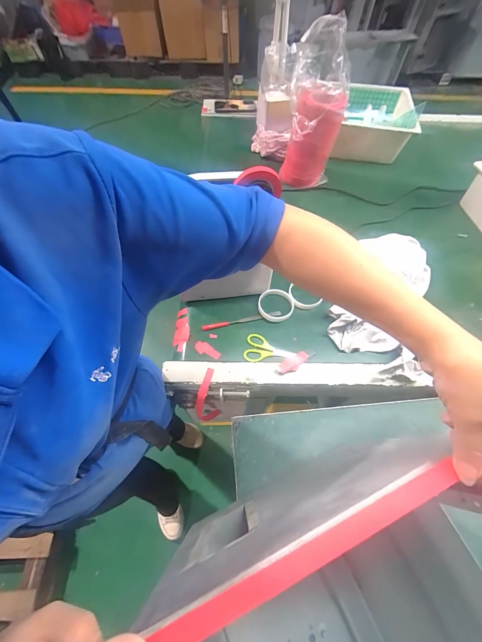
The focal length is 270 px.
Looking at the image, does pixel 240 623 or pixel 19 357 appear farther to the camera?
pixel 240 623

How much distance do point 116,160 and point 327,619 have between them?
2.062 feet

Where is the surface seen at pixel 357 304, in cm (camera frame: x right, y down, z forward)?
(10.4, -1.5, 23.7)

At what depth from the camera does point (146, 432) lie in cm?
43.3

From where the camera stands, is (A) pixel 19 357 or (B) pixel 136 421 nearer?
(A) pixel 19 357

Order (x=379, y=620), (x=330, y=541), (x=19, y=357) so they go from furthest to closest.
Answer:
(x=379, y=620)
(x=330, y=541)
(x=19, y=357)

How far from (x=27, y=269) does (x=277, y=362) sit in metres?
0.467

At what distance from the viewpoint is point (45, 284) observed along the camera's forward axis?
174 mm

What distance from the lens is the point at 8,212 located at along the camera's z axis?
155 mm

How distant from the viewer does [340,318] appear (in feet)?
1.908

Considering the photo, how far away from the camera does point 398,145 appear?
86.6cm

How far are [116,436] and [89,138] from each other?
36.2 centimetres

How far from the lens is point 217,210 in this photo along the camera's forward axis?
0.239 m

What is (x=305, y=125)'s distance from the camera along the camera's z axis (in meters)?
0.690

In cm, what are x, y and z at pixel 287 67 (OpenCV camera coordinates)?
(15.3, -83.1, 87.2)

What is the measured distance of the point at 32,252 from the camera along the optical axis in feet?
0.549

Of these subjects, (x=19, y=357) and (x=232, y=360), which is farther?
(x=232, y=360)

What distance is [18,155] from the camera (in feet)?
0.496

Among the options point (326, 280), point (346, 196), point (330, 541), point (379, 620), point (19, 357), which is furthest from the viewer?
point (346, 196)

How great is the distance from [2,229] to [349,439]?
56.4 cm

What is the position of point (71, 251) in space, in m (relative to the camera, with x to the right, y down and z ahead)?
(-0.118, -0.048, 0.185)

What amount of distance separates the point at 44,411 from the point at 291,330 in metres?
0.490

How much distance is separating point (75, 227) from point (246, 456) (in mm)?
456
